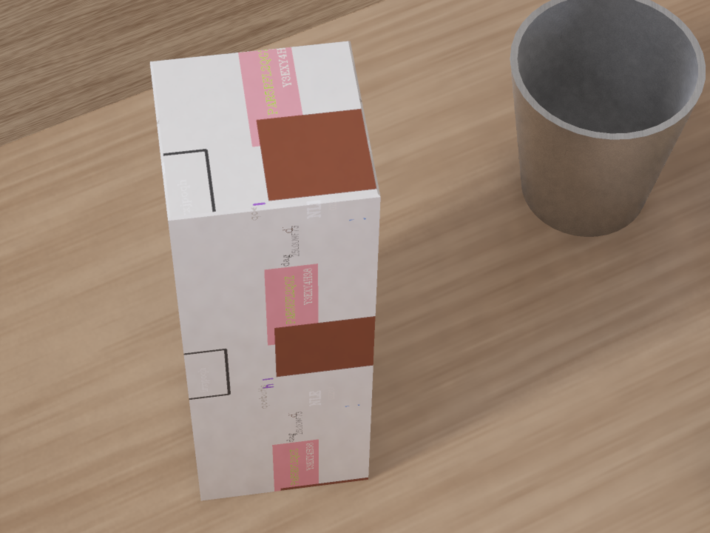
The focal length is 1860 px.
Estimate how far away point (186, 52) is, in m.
2.006
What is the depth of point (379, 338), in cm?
77.5
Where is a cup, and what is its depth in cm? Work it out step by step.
Position in the image: (600, 91)
Opposite edges: (515, 118), (688, 118)
Apparent size = 688 - 515 = 173 px
True size ≈ 7.0 cm
Distance = focal length · true size / apparent size = 1860 · 7.0 / 173 = 75.3 cm
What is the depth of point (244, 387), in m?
0.665
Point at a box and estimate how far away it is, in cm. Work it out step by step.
Position in the image: (272, 262)
Opposite edges: (175, 281), (377, 257)
Apparent size = √((377 - 175)² + (281 - 257)²) = 203 px
True size ≈ 6.6 cm
Distance = focal length · true size / apparent size = 1860 · 6.6 / 203 = 60.5 cm
